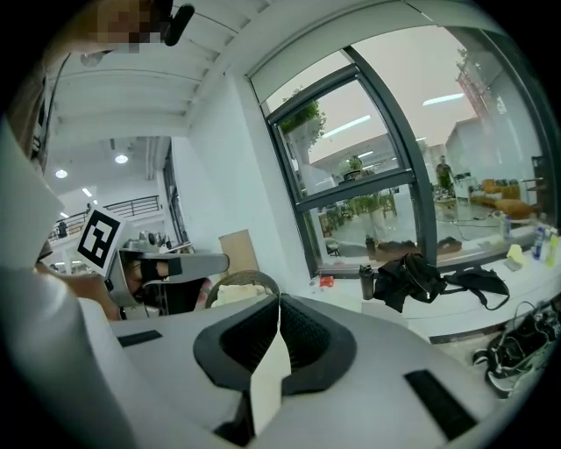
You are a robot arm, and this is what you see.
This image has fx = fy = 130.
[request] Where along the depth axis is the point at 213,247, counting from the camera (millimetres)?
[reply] approx. 1720mm
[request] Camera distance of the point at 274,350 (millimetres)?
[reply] approx. 529mm
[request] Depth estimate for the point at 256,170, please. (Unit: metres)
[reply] approx. 0.889m
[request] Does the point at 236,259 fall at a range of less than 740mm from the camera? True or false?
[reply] false
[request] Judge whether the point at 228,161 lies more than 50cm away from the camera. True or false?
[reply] true
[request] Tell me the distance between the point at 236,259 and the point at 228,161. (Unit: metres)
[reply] approx. 0.984m
